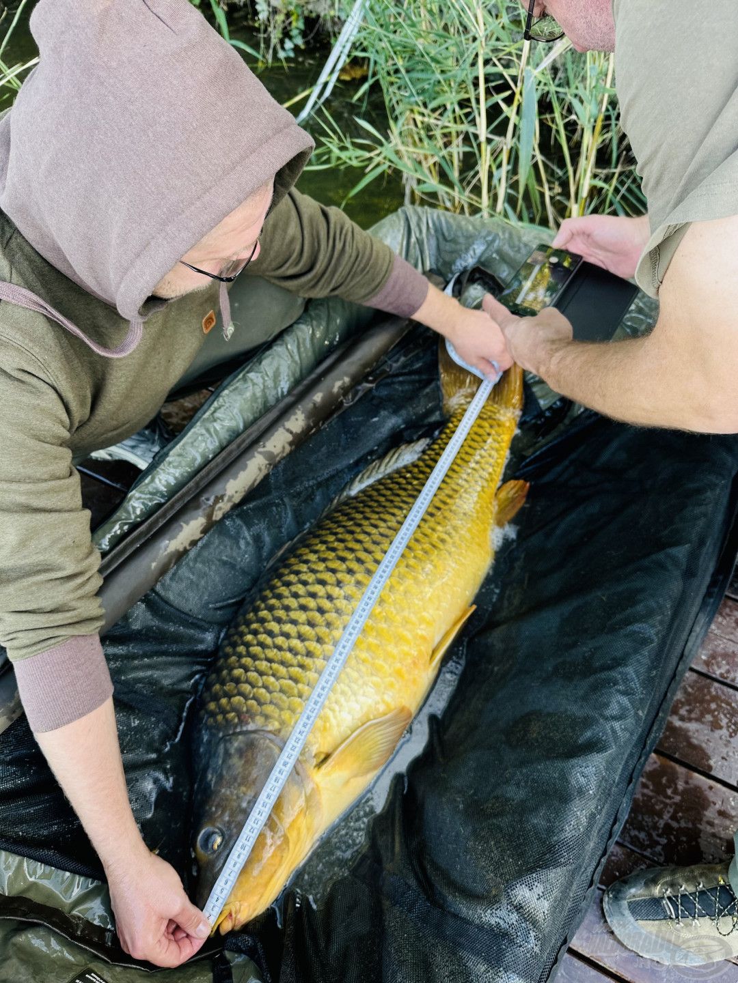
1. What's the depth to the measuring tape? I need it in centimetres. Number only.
133
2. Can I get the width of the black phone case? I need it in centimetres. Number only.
9
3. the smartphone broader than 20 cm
No.
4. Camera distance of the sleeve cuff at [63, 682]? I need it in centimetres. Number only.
108
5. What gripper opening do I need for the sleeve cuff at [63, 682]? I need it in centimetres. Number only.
9
